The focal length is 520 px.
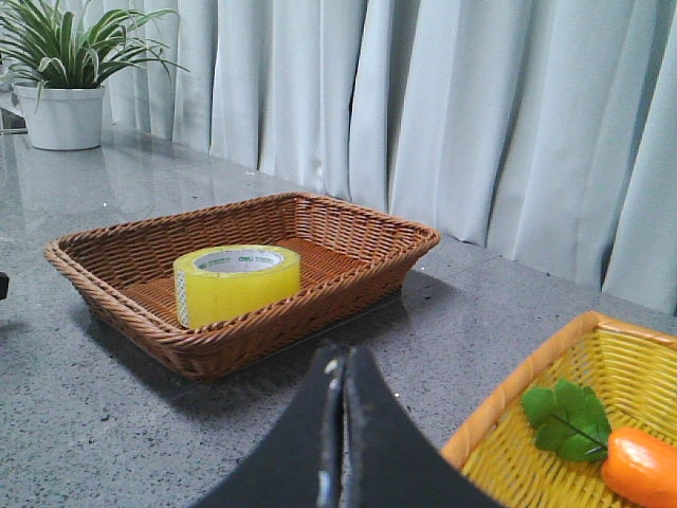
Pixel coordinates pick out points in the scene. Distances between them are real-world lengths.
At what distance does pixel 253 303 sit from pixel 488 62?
0.45 metres

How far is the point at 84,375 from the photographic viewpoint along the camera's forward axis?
15.90 inches

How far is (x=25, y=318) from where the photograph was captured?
479mm

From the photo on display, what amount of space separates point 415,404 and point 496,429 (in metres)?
0.11

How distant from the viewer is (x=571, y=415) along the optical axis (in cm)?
32.7

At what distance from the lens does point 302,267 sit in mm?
601

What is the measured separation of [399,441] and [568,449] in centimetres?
30.1

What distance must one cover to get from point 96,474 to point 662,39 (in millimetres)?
627

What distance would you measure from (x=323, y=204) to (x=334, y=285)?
9.90 inches

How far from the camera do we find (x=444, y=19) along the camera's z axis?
0.69 m

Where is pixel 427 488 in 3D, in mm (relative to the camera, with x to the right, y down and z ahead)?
(11, 30, 65)

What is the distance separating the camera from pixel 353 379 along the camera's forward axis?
0.312 feet

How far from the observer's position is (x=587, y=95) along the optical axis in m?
0.57

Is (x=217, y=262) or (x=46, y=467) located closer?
(x=46, y=467)

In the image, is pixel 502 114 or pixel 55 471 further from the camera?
pixel 502 114

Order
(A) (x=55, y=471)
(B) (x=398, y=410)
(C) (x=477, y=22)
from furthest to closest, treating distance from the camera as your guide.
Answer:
(C) (x=477, y=22) → (A) (x=55, y=471) → (B) (x=398, y=410)

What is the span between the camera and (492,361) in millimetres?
463

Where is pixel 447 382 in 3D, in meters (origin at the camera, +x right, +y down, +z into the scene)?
(0.087, 0.115, 0.429)

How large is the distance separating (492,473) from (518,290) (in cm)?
36.1

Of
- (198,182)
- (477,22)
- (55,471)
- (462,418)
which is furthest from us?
(198,182)

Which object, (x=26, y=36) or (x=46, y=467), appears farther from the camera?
(x=26, y=36)

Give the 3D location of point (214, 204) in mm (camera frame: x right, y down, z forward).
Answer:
(-208, -62, 841)

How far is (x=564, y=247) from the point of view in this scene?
2.091 ft
